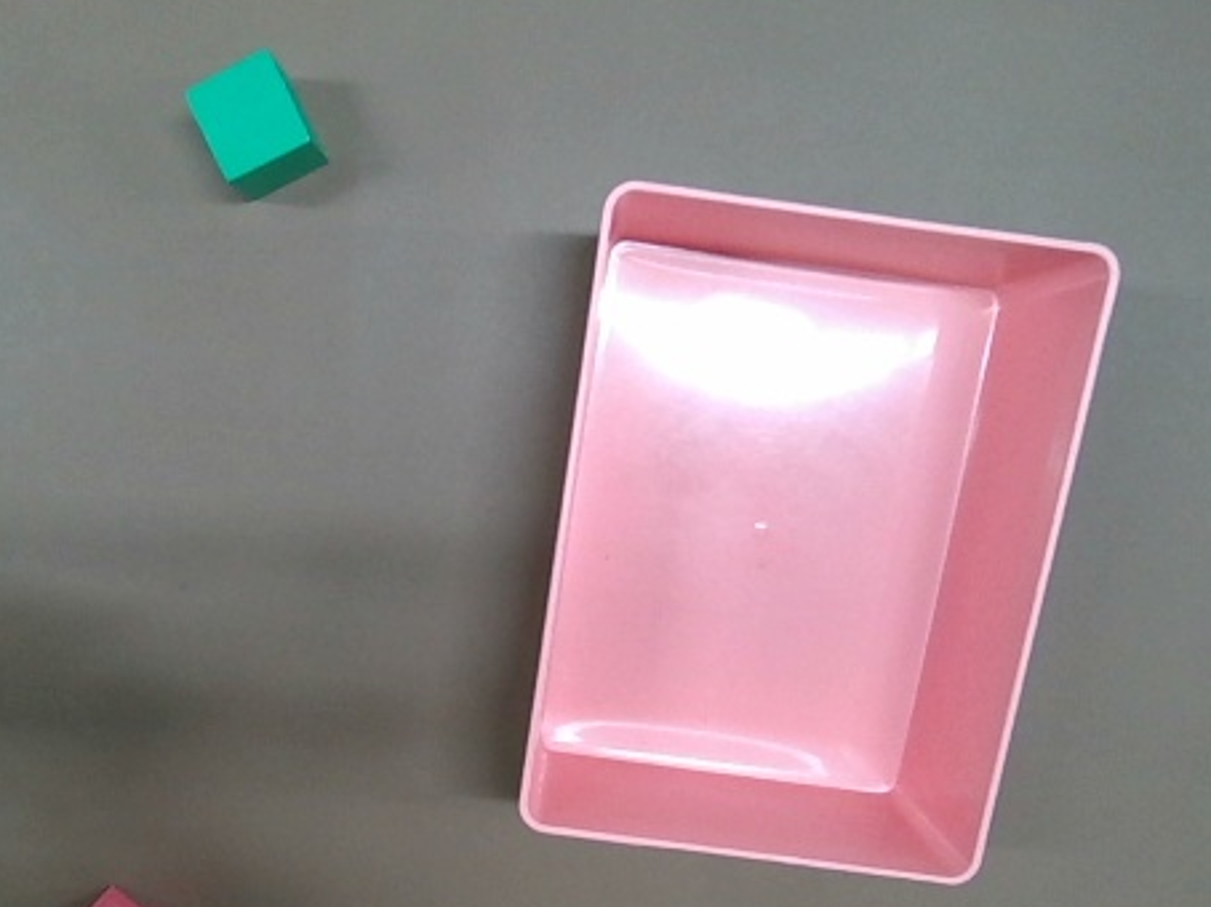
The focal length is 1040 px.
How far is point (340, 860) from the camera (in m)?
0.653
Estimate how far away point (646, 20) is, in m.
0.549
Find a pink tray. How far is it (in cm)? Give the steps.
Position in the image: (1030, 577)
Edges: (563, 503), (1046, 571)
Size in pixels = sqrt((1046 - 563)^2 + (571 - 503)^2) = 488 px
True size ≈ 25.6 cm
Distance = focal length * true size / size in pixels = 1040 * 25.6 / 488 = 54.6 cm
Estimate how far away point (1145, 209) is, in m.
0.561
